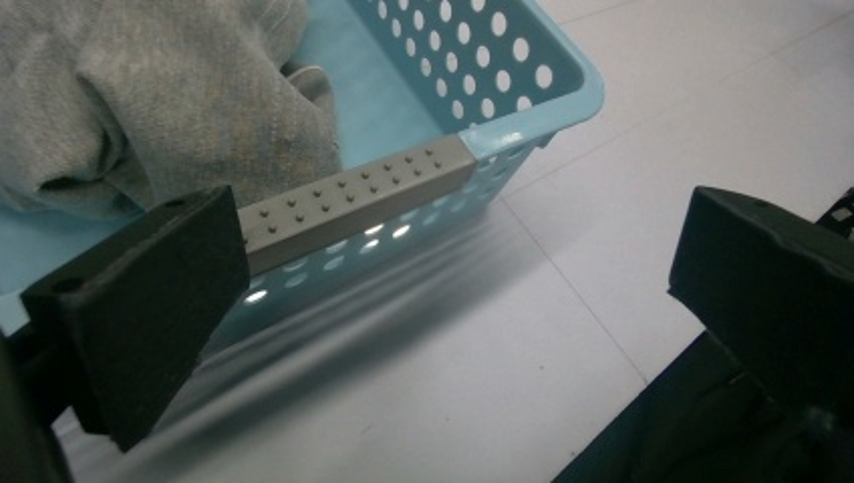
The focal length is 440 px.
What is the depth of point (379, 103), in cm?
22.6
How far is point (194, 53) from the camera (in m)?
0.127
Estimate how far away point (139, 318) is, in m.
0.059
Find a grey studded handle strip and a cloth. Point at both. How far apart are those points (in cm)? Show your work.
Grey studded handle strip: at (353, 198), depth ≈ 10.1 cm
Cloth: at (152, 91), depth ≈ 12.2 cm
Offset in the image plane ≈ 6.8 cm
Depth offset = 12.2 - 10.1 = 2.1 cm
Distance = √(offset in the image plane² + depth offset²) = √(6.8² + 2.1²) = 7.1 cm
